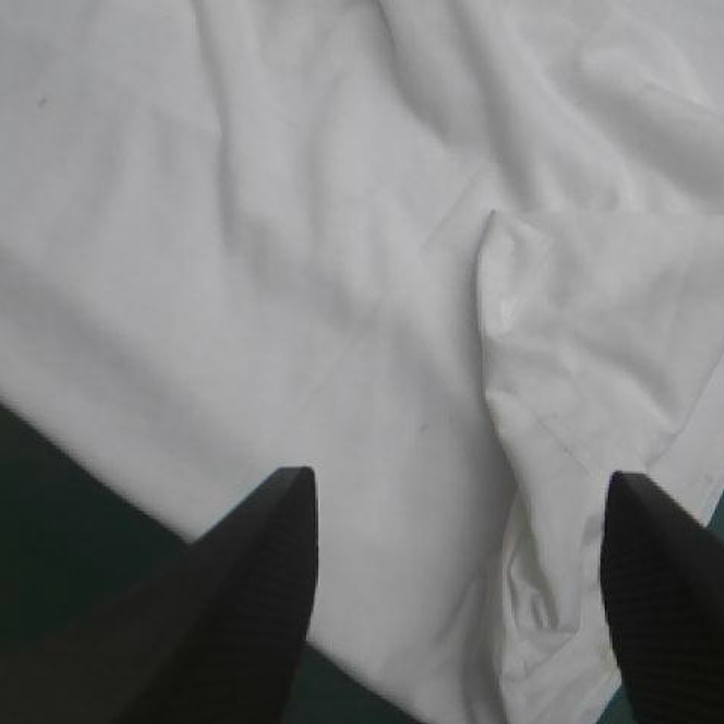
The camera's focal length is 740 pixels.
**Question:** How big is the sideways gap from the hand to the white cloth @ (469, 257), and which way (cm)? Just the number. Use signs: + is right.
**Answer:** 0.5

**Question:** How far is the white cloth @ (469, 257) in front of your fingers, counting only the gripper's forward direction (cm)? Just the number.
**Answer:** 19.0

